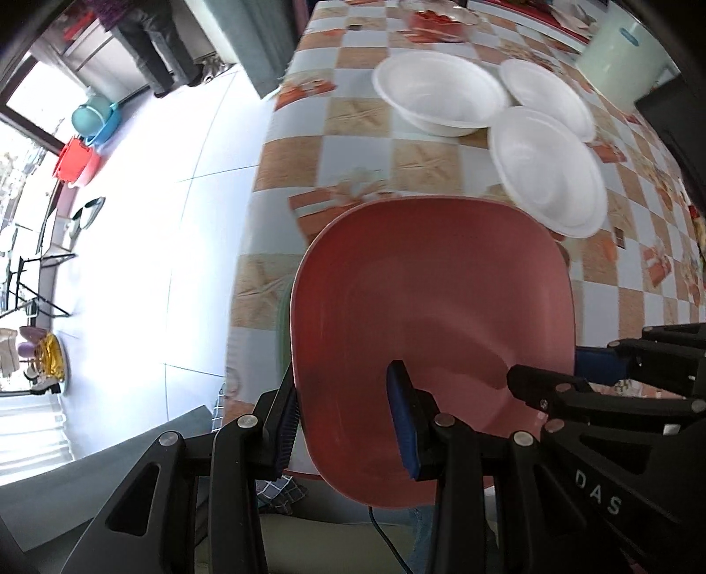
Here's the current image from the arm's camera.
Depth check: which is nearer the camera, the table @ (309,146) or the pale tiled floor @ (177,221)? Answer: It's the table.
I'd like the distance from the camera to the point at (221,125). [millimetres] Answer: Roughly 935 mm from the viewpoint.
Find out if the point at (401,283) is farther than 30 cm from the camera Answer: no
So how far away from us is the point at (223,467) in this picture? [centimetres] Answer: 5.3 cm, roughly.
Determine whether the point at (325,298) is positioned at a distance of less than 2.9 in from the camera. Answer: no
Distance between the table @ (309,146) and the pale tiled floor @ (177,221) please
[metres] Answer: I'd say 0.929 m.
